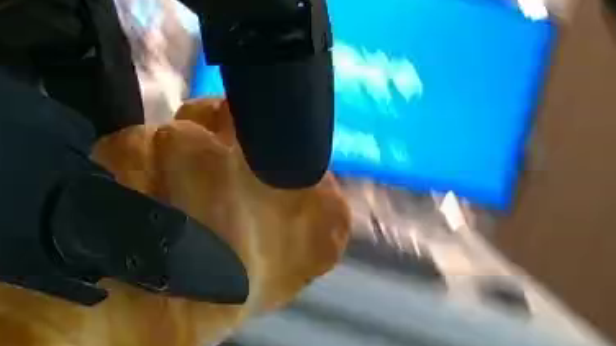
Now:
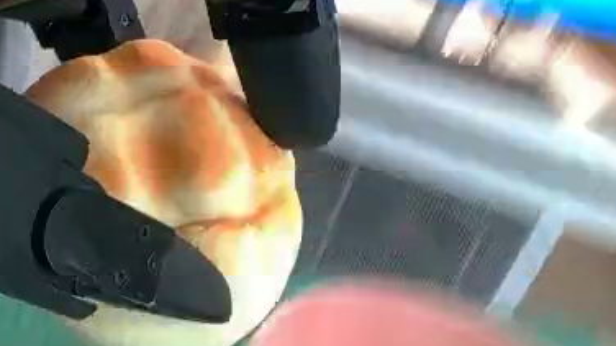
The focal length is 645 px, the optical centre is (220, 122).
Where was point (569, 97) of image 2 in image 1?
[456, 278]
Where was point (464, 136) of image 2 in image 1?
[346, 322]
